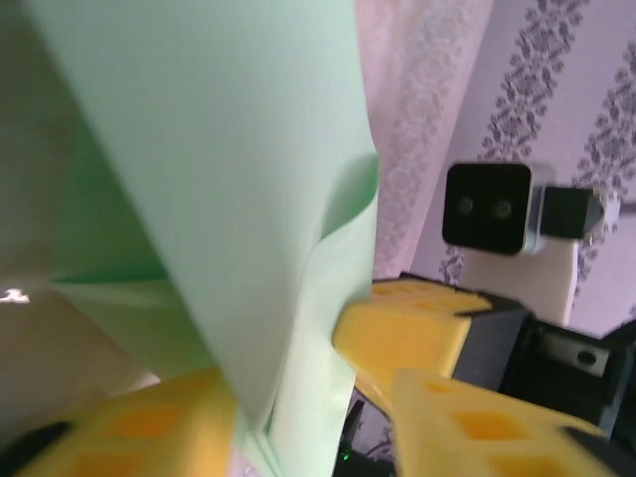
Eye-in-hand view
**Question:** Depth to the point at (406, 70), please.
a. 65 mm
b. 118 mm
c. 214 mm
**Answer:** c. 214 mm

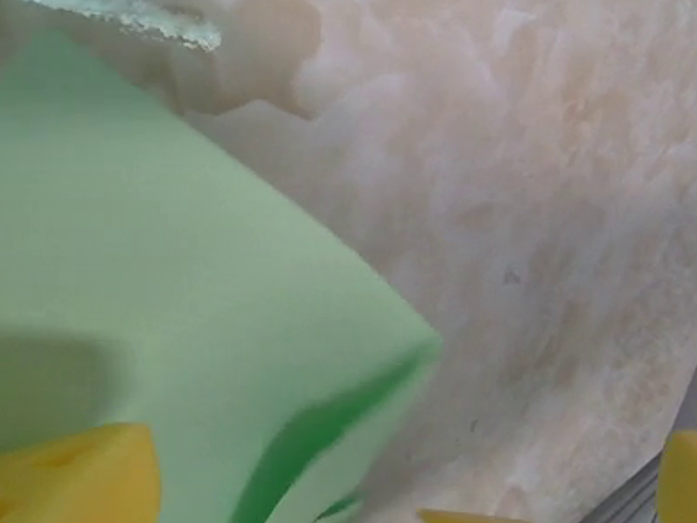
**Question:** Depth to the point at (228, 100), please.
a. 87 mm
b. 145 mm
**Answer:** b. 145 mm

